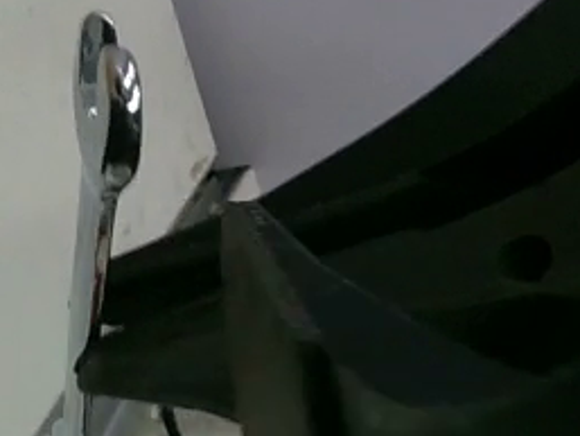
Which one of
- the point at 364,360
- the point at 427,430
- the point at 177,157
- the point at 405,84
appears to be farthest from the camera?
the point at 405,84

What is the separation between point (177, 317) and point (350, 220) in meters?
0.036

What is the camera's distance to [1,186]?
430mm

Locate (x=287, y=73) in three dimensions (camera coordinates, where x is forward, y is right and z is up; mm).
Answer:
(757, -3, 123)

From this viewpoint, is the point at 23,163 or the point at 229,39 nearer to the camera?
the point at 23,163

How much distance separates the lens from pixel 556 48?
0.532ft

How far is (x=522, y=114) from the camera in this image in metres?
0.161

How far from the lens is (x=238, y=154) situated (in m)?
0.796

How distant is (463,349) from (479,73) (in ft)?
0.295

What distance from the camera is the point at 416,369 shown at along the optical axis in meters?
0.081

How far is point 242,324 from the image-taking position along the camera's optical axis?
0.405 feet

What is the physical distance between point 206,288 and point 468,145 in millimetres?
53

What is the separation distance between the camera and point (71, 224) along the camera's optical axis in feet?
1.636

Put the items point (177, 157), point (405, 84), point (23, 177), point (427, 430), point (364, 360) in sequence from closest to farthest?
point (427, 430)
point (364, 360)
point (23, 177)
point (177, 157)
point (405, 84)

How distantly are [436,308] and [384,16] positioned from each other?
1.974ft

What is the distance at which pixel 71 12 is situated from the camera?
1.739ft

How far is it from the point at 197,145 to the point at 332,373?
2.147ft

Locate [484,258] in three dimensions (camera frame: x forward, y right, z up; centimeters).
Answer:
(15.4, 3.1, -0.6)

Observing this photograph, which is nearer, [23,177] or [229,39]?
[23,177]

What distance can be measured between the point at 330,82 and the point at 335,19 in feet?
0.179

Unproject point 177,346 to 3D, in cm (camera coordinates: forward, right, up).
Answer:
(15.6, -2.0, -2.2)

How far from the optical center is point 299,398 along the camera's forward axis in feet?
0.277
